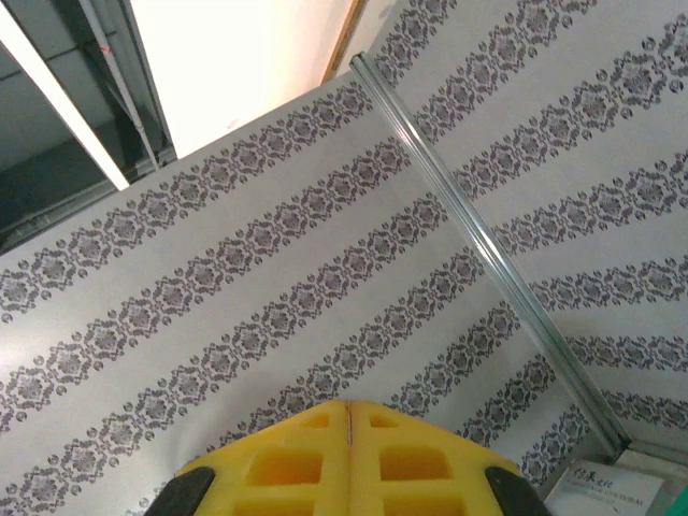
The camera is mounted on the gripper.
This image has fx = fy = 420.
In the comparison between the point at (404, 247) and the point at (88, 108), the closer to the camera is the point at (404, 247).
In the real scene, the point at (88, 108) and the point at (655, 174) are separated by 412.5cm, point to point.
The point at (655, 174) is at a depth of 53.2cm.
The depth of the point at (194, 423) is 67.7cm.
The distance from the camera to the point at (49, 124) is 328.9cm.
Ranking the point at (32, 45) and the point at (171, 439) by depth, the farther comes out as the point at (32, 45).
